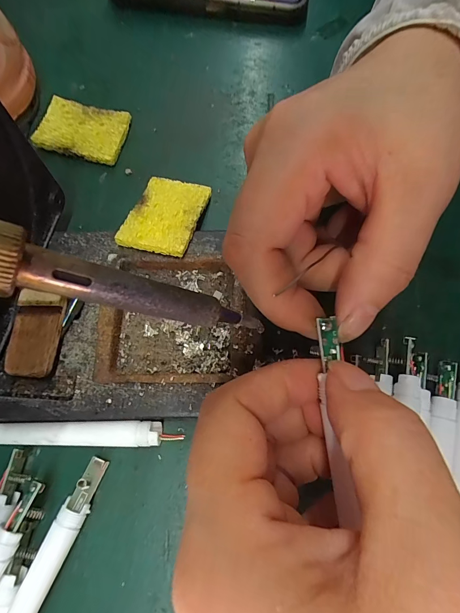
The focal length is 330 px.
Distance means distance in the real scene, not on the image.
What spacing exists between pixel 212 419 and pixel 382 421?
0.043 metres

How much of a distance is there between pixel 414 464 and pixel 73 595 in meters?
0.156

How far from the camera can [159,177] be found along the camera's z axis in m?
0.208

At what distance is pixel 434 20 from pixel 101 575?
0.259m

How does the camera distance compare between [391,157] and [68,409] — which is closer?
[391,157]

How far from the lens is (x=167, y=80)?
240mm

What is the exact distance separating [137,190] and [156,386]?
0.411 feet

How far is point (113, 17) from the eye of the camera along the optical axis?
0.263 m

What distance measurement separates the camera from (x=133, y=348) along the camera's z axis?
175mm

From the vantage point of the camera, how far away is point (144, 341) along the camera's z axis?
0.176m

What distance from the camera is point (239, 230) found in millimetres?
100

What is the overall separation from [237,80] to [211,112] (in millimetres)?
34

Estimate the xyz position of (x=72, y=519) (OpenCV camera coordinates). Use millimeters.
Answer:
(-68, 92, 143)

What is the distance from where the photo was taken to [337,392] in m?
0.093

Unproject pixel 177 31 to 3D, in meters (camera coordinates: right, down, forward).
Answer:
(-0.040, -0.209, 0.253)

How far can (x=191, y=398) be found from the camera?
0.158 metres

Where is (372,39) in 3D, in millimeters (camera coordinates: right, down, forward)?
(57, -107, 134)

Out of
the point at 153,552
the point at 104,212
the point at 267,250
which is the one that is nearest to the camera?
the point at 267,250

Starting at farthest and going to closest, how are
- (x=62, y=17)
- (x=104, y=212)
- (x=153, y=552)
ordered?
(x=62, y=17), (x=104, y=212), (x=153, y=552)

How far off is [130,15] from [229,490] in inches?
13.27

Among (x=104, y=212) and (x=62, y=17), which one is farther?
(x=62, y=17)

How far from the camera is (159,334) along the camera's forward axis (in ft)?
0.581

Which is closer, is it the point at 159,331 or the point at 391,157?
the point at 391,157
